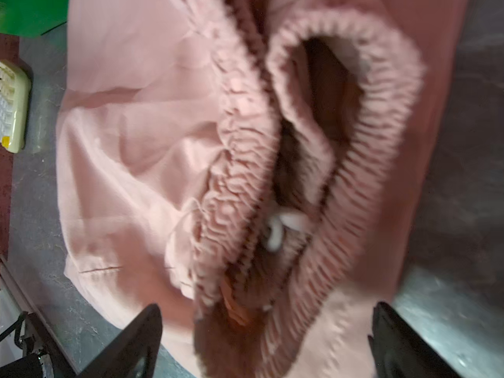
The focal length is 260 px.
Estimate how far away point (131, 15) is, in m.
0.176
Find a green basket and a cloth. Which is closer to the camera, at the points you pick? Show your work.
Green basket: pixel (13, 0), depth ≈ 25.8 cm
Cloth: pixel (240, 108), depth ≈ 8.8 cm
Compare the depths: 8.8 < 25.8
Closer: cloth
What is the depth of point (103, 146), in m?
0.159
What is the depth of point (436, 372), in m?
0.063
